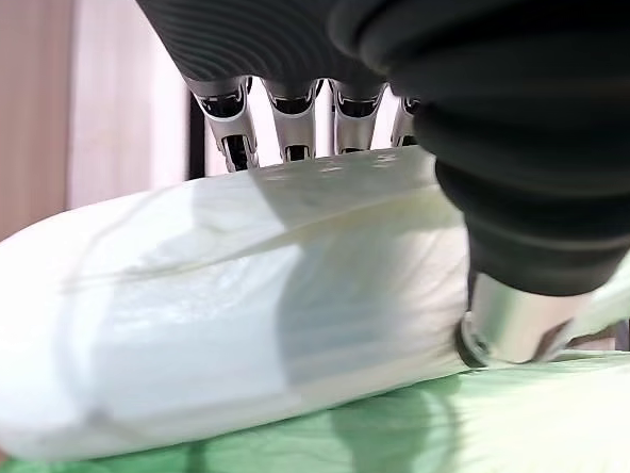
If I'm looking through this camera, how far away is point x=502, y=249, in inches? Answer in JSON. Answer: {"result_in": 3.1}
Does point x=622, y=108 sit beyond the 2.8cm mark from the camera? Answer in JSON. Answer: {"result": true}
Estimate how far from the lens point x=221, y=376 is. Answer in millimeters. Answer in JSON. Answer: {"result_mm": 106}
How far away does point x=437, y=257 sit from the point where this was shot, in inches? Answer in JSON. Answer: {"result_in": 4.3}
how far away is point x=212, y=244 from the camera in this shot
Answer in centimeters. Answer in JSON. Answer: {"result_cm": 12.1}
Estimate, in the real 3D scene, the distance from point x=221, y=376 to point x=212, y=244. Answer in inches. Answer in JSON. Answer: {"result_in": 1.8}
